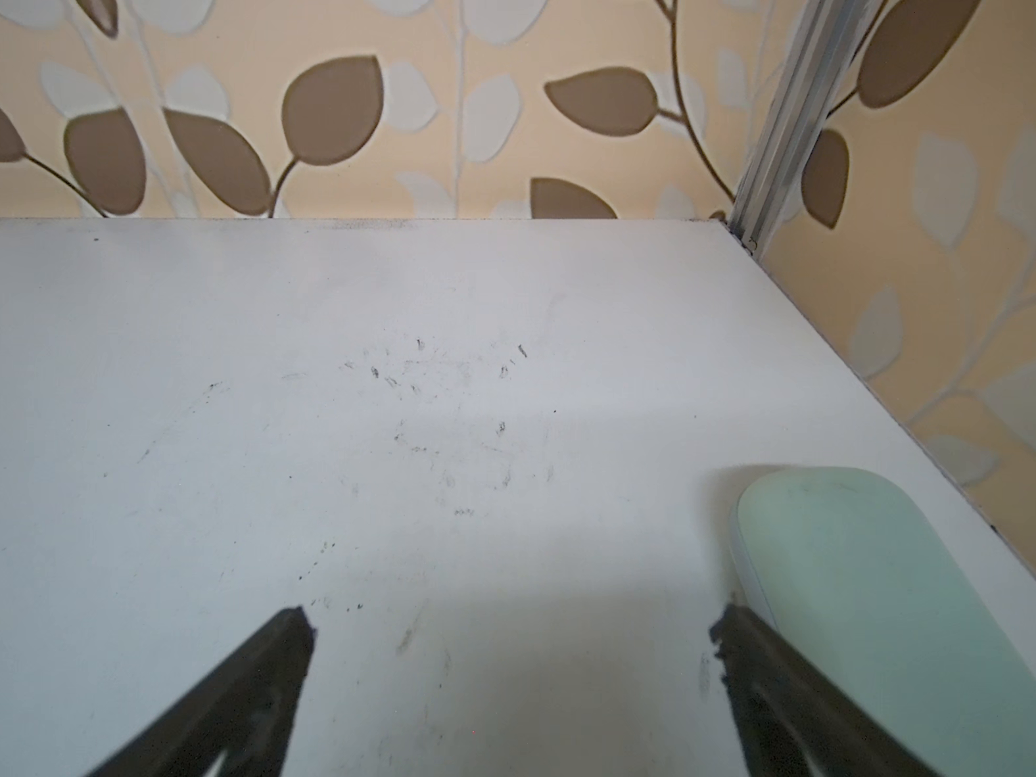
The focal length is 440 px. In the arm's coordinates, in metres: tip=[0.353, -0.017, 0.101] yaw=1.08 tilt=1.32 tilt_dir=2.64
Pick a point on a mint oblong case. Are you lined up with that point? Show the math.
Mint oblong case: pixel (877, 599)
Going straight down, the gripper lands at: (493, 748)
Error right in the image ≈ 0.128 m
Error up in the image ≈ 0.029 m
Image right, in the arm's axes = (cos(yaw), sin(yaw)) = (cos(1.08), sin(1.08)) = (0.471, 0.882)
Image up, in the arm's axes = (-sin(yaw), cos(yaw)) = (-0.882, 0.471)
Move = error right × image right + error up × image up = 0.128 × (0.471, 0.882) + 0.029 × (-0.882, 0.471) = (0.035, 0.127) m
Target = tip + move = (0.353, -0.017) + (0.035, 0.127) = (0.388, 0.110) m
Length of the move = √(0.035² + 0.127²) = 0.132 m
Lined up (within 0.02 m)? 0.132 ≥ 0.02, so no
